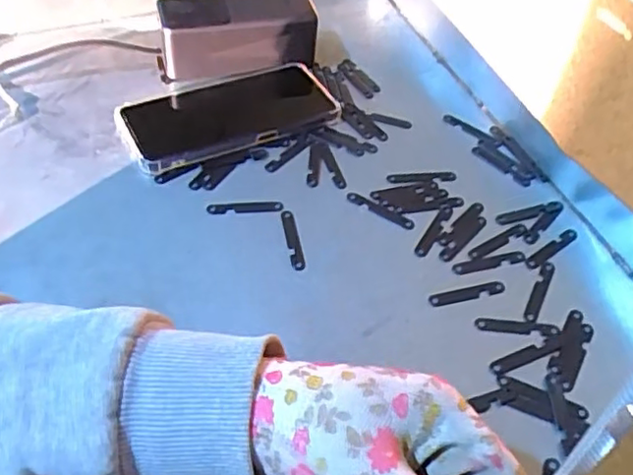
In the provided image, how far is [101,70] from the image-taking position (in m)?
0.551

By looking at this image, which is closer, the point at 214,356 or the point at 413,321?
the point at 214,356

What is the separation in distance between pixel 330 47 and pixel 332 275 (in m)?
0.255

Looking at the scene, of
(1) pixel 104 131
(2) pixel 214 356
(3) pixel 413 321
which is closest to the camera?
(2) pixel 214 356

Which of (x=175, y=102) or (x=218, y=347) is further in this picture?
(x=175, y=102)

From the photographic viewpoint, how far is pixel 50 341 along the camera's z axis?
27.2 centimetres

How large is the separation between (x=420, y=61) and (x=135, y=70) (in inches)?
9.91

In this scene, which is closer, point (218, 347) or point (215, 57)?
point (218, 347)

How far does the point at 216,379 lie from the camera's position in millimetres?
259

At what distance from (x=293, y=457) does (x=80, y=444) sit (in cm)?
8.5

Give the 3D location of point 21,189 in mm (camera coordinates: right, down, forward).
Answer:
(-209, -34, 455)

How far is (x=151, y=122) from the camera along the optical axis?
1.882 feet

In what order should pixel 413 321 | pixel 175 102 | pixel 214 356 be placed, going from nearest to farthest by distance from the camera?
pixel 214 356 < pixel 413 321 < pixel 175 102

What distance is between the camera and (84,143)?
0.482 m

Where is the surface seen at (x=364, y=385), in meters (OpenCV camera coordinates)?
(0.018, 0.058, 0.254)

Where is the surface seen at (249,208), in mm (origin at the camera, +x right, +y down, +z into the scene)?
(-47, -20, 453)

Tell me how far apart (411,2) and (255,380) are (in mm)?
476

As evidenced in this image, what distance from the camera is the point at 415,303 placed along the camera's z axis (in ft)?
1.344

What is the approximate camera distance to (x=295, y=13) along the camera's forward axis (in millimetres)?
535

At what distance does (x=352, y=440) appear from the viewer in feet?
0.767

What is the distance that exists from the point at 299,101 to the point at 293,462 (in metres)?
0.386

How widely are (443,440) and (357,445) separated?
0.039 metres

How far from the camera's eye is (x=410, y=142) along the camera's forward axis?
511 mm
